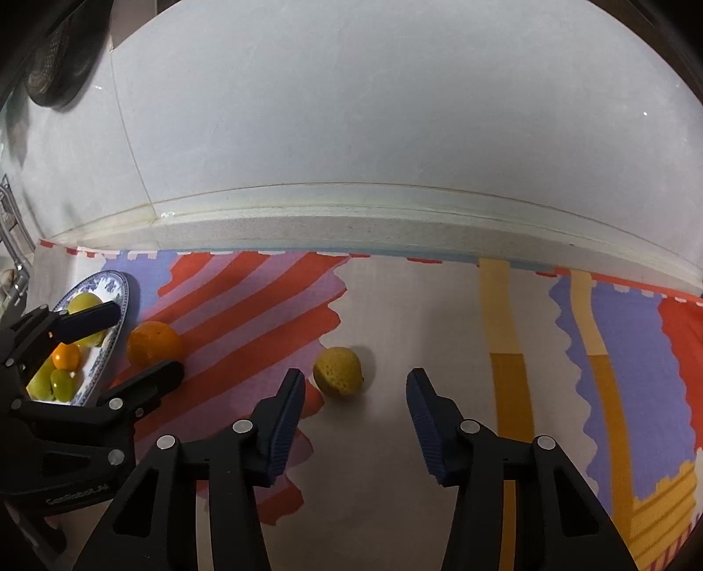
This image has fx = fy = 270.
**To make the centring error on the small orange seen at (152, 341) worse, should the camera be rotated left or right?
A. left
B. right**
B

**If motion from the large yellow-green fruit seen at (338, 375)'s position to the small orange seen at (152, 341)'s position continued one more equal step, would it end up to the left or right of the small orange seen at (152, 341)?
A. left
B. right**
A

